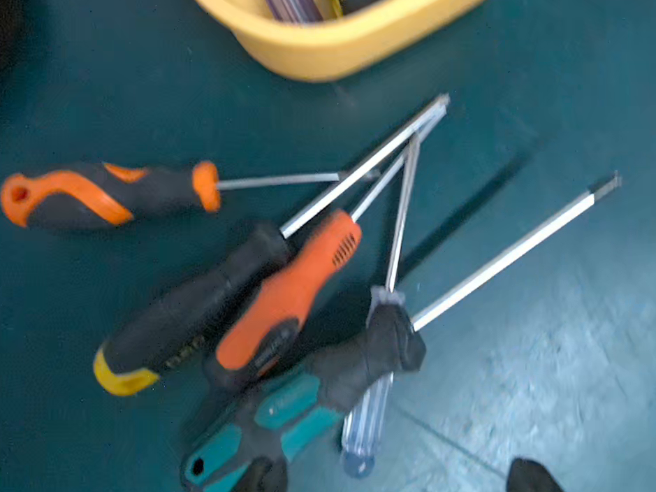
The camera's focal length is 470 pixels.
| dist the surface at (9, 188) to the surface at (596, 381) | 265 mm. |
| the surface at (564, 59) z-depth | 220 mm. |
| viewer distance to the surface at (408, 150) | 218 mm. |
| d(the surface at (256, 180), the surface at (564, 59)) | 163 mm. |
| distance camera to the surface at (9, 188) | 207 mm. |
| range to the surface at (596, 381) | 209 mm. |
